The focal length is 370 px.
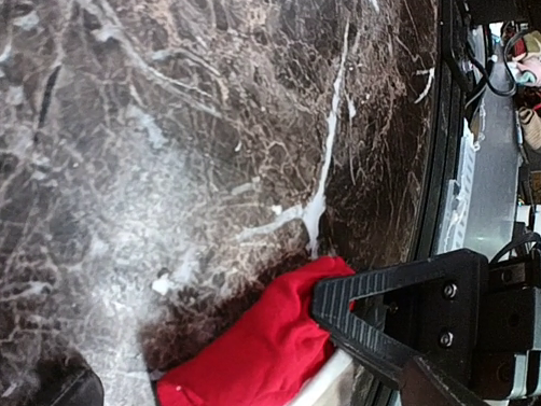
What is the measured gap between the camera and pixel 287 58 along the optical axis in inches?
5.62

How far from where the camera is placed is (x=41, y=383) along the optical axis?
0.271 feet

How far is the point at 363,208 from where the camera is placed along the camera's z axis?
7.52 inches

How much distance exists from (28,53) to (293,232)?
117 millimetres

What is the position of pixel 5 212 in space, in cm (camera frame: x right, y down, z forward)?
(-6.6, 0.3, 7.6)

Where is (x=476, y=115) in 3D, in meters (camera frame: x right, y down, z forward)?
(0.227, -0.093, 0.354)

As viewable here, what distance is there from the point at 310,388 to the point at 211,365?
0.171 feet

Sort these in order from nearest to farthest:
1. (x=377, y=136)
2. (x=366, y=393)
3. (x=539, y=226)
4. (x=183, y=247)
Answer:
(x=183, y=247) < (x=377, y=136) < (x=366, y=393) < (x=539, y=226)

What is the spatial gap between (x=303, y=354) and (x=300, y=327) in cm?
1.1

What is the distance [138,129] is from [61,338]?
65mm

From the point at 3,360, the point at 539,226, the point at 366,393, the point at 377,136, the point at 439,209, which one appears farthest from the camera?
the point at 539,226

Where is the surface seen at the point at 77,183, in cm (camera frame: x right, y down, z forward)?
(-5.2, -0.5, 8.9)

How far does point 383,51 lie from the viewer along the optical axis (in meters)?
0.20

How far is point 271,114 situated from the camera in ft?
0.46

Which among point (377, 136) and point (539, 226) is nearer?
point (377, 136)

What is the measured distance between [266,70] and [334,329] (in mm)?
102

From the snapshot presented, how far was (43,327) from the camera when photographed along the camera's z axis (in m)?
0.08

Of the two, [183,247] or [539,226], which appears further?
[539,226]

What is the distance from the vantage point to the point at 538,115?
54.8cm

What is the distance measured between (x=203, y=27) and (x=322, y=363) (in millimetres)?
141

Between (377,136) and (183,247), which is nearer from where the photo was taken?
(183,247)

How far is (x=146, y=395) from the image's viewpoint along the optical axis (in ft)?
0.35

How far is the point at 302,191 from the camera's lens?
15.4 cm
